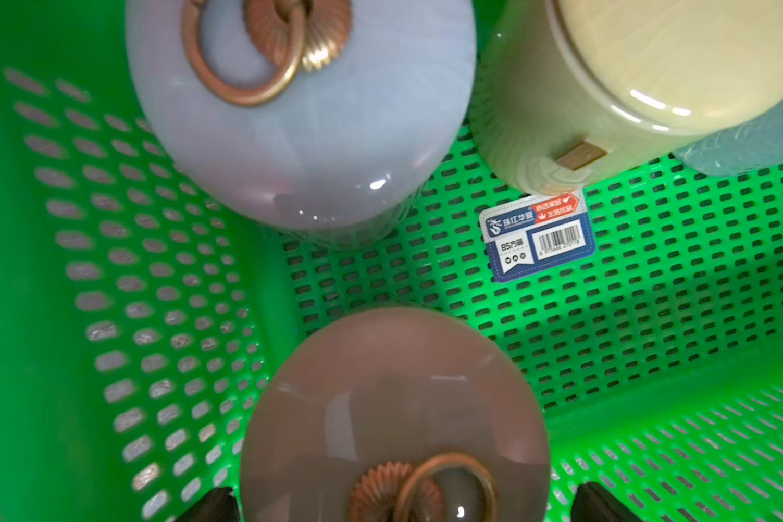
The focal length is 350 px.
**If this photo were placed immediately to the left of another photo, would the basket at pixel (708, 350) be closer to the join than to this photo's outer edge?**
Yes

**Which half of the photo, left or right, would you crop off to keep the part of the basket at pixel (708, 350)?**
Left

